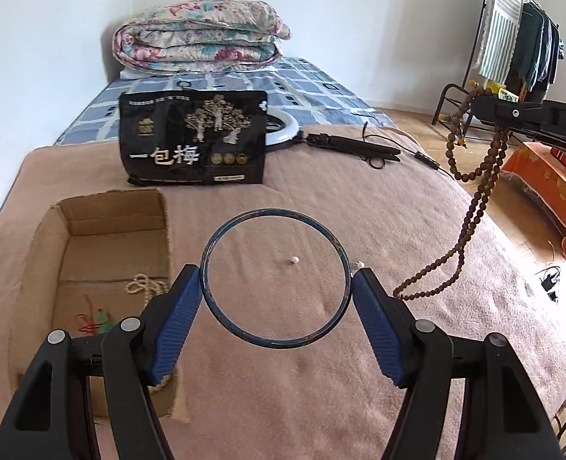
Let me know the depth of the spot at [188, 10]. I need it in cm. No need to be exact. Depth: 75 cm.
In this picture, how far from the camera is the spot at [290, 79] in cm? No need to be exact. About 99 cm from the camera.
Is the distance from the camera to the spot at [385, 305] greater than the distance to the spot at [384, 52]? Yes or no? no
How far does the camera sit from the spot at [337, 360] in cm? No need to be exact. Roughly 26 cm.
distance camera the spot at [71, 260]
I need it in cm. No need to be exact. Around 28 cm.
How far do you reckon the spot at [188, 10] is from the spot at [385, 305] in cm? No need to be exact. It comes to 116 cm.
